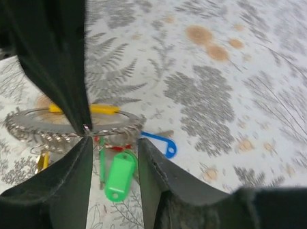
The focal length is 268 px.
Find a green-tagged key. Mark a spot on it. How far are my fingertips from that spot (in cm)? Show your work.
Where the fingertips would meet: at (115, 144), depth ≈ 14.9 cm
Green-tagged key: at (121, 174), depth ≈ 25.2 cm
Ahead = object depth − fingertip depth = 25.2 − 14.9 = 10.3 cm
Right of the fingertips ≈ 0.5 cm
Down from the fingertips ≈ 4.2 cm
Distance = √(ahead² + right² + down²) = √(10.3² + 0.5² + 4.2²) = 11.1 cm
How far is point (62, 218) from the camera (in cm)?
7.1
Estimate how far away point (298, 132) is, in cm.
31.4
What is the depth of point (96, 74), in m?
0.340
